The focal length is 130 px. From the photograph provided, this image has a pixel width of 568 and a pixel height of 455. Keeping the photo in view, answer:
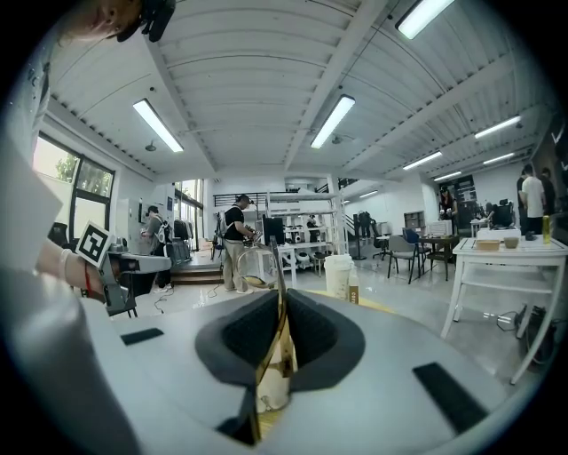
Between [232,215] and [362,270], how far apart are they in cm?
280.7

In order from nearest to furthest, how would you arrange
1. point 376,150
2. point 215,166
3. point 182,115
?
point 182,115
point 376,150
point 215,166

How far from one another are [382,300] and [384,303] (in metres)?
0.064

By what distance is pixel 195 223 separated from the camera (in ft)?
19.550

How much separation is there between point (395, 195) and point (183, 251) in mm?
7425

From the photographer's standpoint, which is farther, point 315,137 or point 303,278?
point 303,278

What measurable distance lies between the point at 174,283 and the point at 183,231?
8.455 ft

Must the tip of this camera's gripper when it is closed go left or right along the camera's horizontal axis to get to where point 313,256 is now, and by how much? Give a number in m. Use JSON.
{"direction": "right", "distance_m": 0.694}

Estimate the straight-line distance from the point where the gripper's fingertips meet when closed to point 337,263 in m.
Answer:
0.291

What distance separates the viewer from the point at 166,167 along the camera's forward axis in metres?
2.697

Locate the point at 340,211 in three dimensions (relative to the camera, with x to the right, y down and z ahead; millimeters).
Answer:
(1636, -376, 3651)

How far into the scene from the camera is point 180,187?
481.0cm

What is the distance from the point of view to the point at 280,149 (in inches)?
113.82

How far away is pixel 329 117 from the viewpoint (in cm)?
153.1

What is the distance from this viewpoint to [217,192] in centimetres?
564.1

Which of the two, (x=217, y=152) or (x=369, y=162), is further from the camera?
(x=369, y=162)

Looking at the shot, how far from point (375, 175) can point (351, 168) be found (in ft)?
4.397

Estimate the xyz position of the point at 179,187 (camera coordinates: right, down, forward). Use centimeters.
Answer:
(-439.5, -161.5, 474.8)

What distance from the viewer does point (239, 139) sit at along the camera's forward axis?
2.354 m

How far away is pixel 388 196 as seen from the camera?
159.25 inches

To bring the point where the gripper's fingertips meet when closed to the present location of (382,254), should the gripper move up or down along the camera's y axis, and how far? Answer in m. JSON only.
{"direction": "down", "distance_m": 0.812}

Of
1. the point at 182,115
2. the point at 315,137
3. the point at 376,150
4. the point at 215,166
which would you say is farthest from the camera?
the point at 215,166

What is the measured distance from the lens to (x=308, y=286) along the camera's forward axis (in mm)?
2222

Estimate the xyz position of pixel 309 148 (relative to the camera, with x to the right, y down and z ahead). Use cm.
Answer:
(62.3, -182.4, 292.2)

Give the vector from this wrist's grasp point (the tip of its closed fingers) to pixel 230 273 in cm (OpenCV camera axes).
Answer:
(-95.1, 82.0, 215.0)

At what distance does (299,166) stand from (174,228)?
468.5cm

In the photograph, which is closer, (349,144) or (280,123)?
(280,123)
